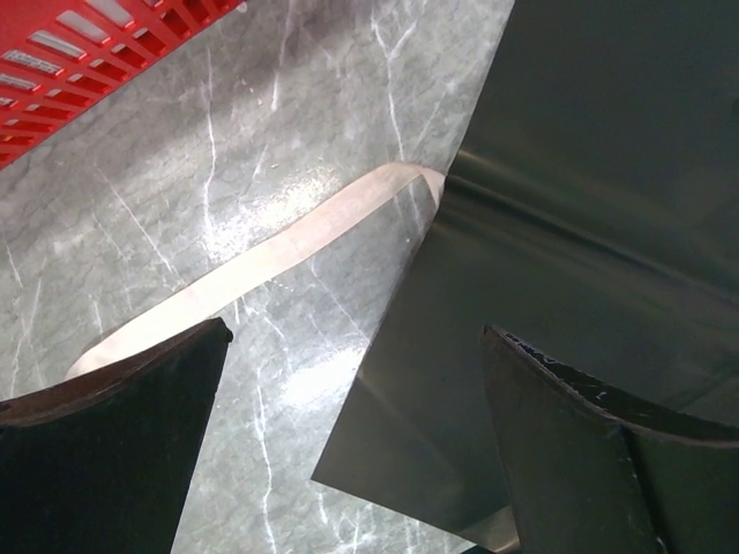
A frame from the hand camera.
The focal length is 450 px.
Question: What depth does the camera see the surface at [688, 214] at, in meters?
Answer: I'd say 0.320m.

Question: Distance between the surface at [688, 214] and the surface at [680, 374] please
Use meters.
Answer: About 0.121m, straight-line.

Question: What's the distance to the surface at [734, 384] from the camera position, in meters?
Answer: Close to 0.343m.

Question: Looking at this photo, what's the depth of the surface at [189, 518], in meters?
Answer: 0.351m from the camera.

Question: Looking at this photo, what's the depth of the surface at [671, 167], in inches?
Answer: Roughly 12.4in.

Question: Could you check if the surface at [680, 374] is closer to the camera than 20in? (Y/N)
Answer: Y.

